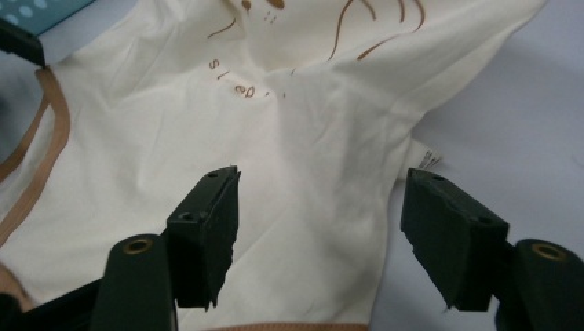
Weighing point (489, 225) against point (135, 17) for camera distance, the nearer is point (489, 225).
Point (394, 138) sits 144 millimeters from the camera.
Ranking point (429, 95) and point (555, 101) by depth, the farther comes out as point (555, 101).
